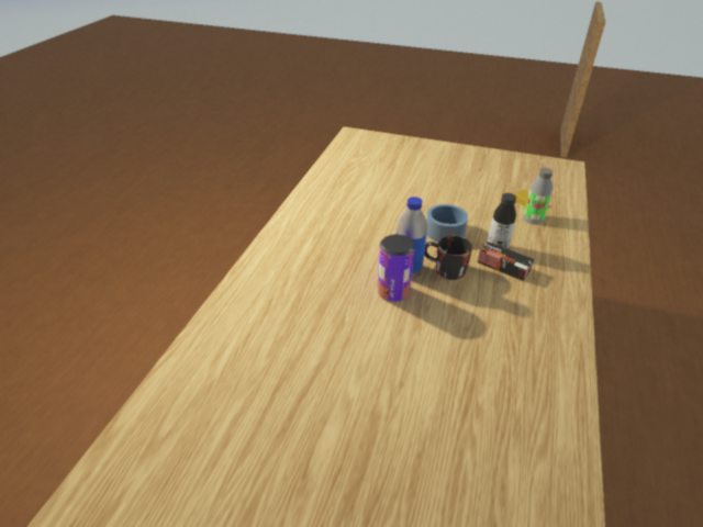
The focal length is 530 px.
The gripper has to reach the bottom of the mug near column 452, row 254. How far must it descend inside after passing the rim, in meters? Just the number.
0.063
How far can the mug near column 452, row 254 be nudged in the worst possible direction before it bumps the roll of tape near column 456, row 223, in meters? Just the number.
0.061
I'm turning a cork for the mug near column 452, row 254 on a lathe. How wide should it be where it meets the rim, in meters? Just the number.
0.066
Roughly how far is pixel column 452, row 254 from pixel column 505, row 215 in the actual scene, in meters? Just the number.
0.136
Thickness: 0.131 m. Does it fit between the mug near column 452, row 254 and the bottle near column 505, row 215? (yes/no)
No
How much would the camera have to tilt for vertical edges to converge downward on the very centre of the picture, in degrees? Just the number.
52
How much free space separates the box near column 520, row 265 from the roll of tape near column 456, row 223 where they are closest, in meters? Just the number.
0.066
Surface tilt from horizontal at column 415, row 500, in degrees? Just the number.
0
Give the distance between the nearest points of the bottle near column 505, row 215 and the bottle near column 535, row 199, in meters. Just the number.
0.118
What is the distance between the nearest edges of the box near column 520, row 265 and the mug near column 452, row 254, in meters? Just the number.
0.032
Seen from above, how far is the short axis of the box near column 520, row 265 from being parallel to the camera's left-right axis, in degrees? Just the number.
55
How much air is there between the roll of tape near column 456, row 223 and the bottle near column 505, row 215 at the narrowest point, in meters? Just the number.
0.055
